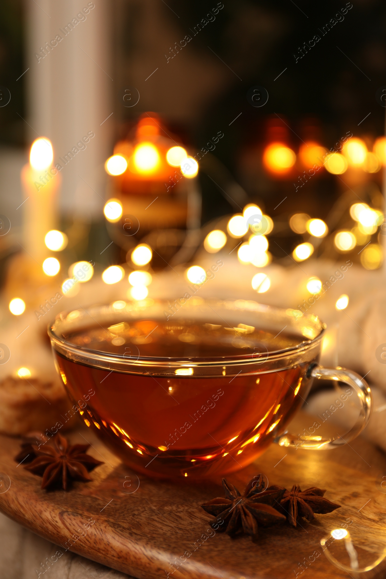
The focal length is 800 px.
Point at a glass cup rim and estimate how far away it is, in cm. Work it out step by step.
Pixel: (179, 360)
Edge pixels: (52, 339), (323, 332)
Size in the image = √((323 - 52)² + (339 - 332)²) = 271 px
Physical size ≈ 9.9 cm
Distance from the camera = focal length · physical size / size in the image = 800 · 9.9 / 271 = 29.2 cm
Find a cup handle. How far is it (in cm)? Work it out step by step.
Pixel: (351, 433)
Edge pixels: (305, 448), (361, 378)
Size in the image = √((361 - 305)² + (448 - 378)²) = 90 px
Physical size ≈ 3.4 cm
Distance from the camera = focal length · physical size / size in the image = 800 · 3.4 / 90 = 30.2 cm
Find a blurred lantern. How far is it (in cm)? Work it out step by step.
Pixel: (152, 191)
Edge pixels: (144, 113), (161, 266)
Size in the image = √((161 - 144)² + (266 - 113)²) = 154 px
Physical size ≈ 12.8 cm
Distance from the camera = focal length · physical size / size in the image = 800 · 12.8 / 154 = 66.5 cm
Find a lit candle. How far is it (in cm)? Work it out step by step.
Pixel: (38, 198)
Edge pixels: (36, 261), (42, 137)
Size in the image = √((42 - 36)² + (261 - 137)²) = 124 px
Physical size ≈ 9.4 cm
Distance from the camera = focal length · physical size / size in the image = 800 · 9.4 / 124 = 60.6 cm
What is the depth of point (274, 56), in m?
0.62
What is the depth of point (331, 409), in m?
0.36
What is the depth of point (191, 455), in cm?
29.2
